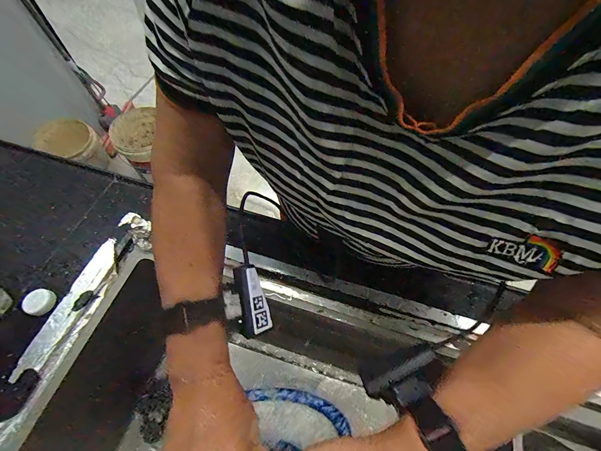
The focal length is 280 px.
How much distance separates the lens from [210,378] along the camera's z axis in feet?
0.791

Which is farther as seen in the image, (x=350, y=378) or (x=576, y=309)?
(x=350, y=378)

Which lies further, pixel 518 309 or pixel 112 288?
pixel 112 288

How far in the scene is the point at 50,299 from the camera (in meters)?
0.352

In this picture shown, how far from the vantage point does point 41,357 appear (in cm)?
32.0

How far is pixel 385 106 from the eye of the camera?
18.4 cm

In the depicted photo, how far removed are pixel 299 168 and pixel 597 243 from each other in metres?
0.190

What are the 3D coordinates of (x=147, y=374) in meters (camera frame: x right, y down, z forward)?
(-0.253, 0.246, 0.456)

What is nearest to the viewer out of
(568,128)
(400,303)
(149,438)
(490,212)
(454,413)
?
(568,128)

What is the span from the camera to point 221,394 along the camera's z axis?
23.8 cm

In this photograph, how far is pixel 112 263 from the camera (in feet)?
1.255

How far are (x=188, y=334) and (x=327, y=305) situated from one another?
181 mm

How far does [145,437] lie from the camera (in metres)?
0.436

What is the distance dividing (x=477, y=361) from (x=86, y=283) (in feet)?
1.474

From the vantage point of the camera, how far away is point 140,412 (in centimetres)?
43.4

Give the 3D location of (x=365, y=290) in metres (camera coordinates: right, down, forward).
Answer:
(0.085, 0.085, 0.366)

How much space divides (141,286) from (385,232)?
1.136 ft

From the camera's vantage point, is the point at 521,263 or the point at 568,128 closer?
the point at 568,128

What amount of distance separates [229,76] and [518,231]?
218 millimetres

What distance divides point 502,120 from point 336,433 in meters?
0.341

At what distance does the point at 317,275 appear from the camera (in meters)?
0.372

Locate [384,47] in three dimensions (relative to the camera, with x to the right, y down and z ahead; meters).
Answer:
(0.045, -0.096, 0.154)

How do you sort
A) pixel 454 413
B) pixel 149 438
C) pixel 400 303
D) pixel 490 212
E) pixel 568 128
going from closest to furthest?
pixel 568 128 → pixel 490 212 → pixel 454 413 → pixel 400 303 → pixel 149 438
